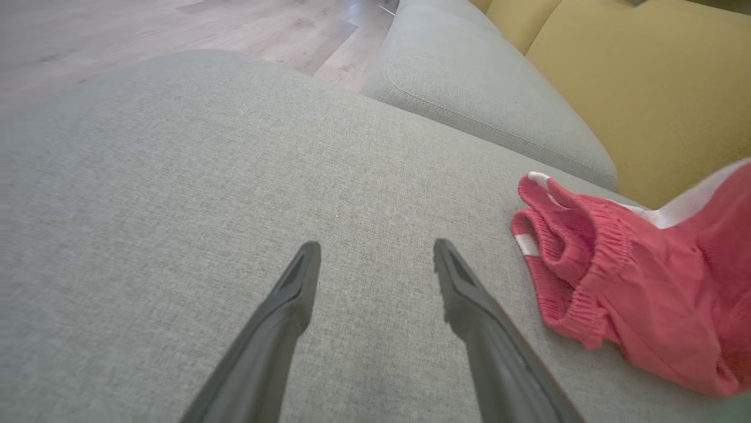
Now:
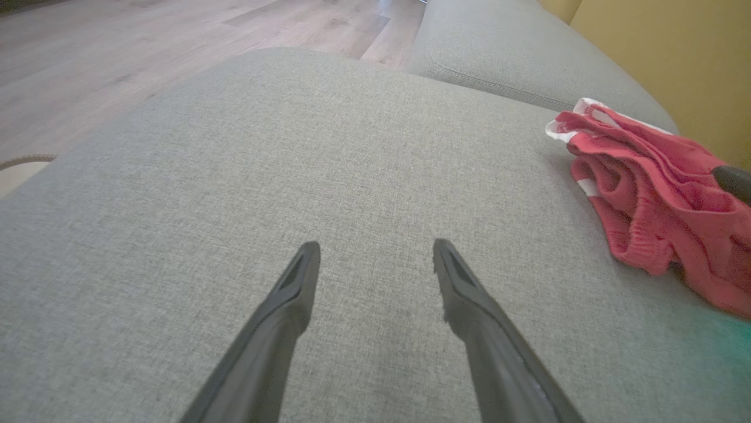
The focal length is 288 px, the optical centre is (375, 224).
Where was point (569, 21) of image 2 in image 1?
[525, 52]
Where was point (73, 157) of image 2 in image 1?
out of view
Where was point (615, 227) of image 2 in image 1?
[549, 294]
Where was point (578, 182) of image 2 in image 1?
[517, 236]
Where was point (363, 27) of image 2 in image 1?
[329, 32]
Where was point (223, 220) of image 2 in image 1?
[76, 285]
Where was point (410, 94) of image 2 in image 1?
[353, 121]
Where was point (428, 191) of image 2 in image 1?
[350, 247]
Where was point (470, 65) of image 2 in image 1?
[425, 89]
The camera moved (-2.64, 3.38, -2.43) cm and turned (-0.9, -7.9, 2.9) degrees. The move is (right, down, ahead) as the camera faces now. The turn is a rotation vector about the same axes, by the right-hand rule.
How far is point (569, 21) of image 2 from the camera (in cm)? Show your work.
In image 1: (525, 52)
Lens distortion: too large to triangulate
Depth ~ 124.3 cm
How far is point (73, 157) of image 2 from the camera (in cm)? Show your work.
In image 1: out of view, so can't triangulate
Depth ~ 19.1 cm
